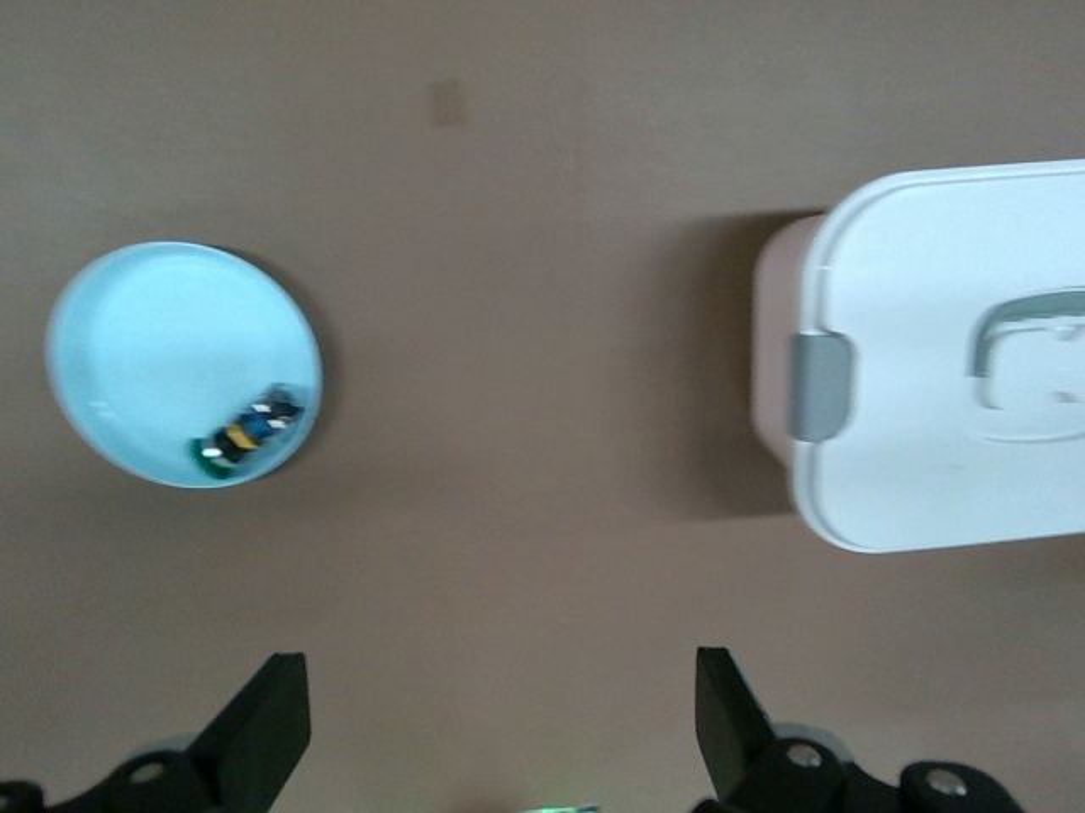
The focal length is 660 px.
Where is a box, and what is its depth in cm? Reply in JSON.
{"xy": [950, 356], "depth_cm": 39.2}
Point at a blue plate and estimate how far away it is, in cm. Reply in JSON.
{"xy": [155, 356], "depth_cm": 49.1}
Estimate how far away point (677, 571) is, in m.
0.585
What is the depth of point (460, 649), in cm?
58.5
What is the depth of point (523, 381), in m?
0.525
